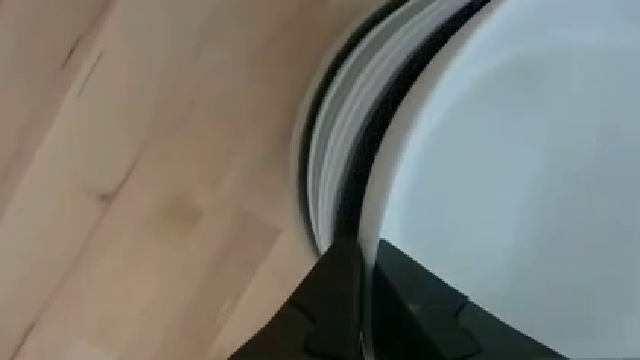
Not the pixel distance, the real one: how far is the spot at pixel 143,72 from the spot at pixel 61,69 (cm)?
around 4.0 cm
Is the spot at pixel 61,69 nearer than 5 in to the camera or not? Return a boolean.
false
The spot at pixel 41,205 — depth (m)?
around 0.261 m
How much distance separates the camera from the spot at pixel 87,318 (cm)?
around 28.0 cm
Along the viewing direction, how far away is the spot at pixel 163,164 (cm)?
around 26.3 cm
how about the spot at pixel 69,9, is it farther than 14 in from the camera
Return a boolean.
false
